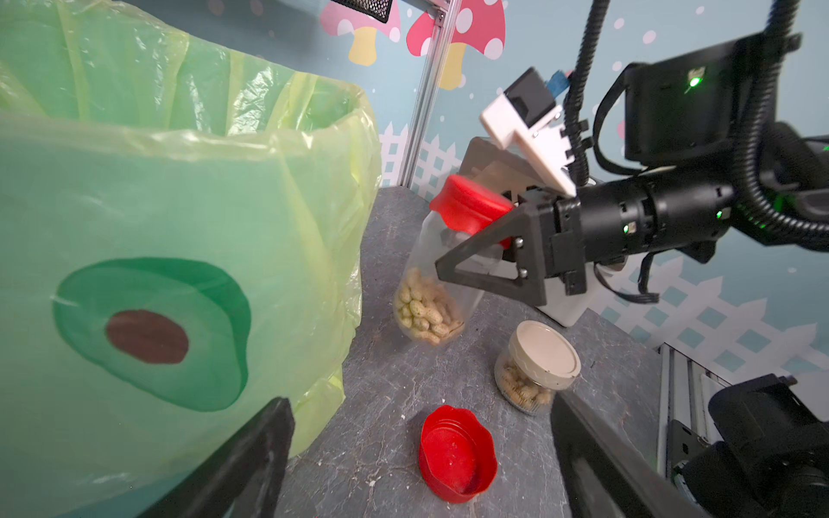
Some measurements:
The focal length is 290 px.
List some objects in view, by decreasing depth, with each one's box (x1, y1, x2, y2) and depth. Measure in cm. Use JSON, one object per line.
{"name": "beige plastic container", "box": [494, 320, 581, 415], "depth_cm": 32.2}
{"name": "red plastic lid", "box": [419, 405, 498, 503], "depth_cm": 27.7}

